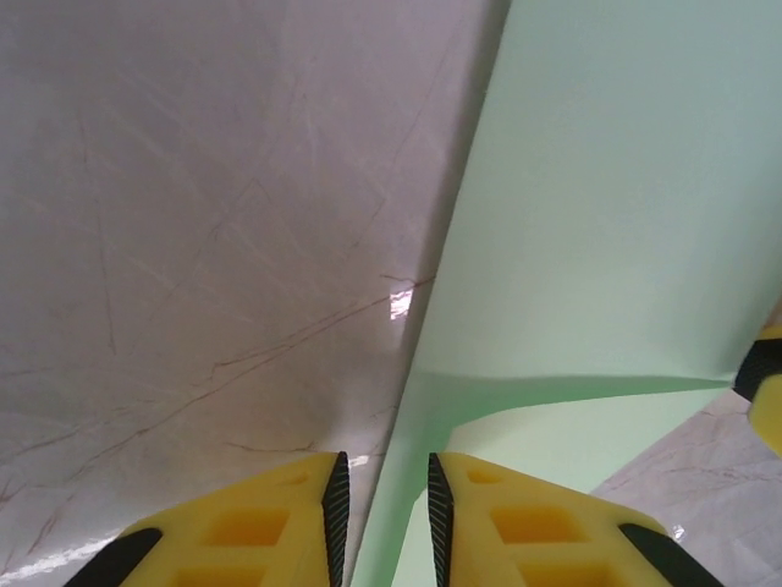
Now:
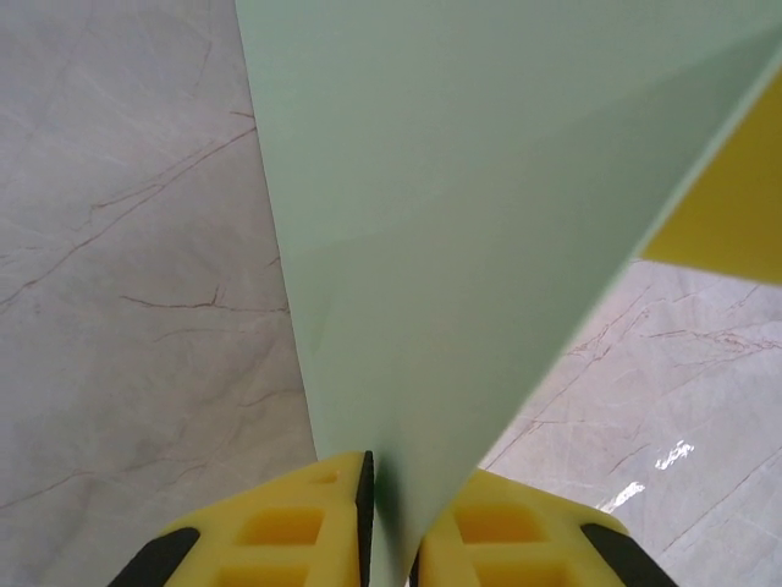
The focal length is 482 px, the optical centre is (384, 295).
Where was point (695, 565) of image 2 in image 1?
out of view
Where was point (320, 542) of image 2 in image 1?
on the gripper
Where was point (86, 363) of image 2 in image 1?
[180, 495]
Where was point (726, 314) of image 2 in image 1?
[735, 454]
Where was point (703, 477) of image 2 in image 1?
hidden
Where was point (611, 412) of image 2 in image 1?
hidden
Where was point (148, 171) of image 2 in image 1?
[280, 332]
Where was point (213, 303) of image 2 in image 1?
[308, 449]
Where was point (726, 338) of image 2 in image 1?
[725, 471]
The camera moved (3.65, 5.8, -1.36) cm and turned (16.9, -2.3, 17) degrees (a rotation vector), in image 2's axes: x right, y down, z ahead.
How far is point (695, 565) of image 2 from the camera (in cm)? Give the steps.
Match in image 1: out of view, so can't triangulate
Depth ≈ 16.3 cm
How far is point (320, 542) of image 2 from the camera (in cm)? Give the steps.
Match in image 1: it moves with the camera, so can't triangulate
Depth ≈ 5.9 cm
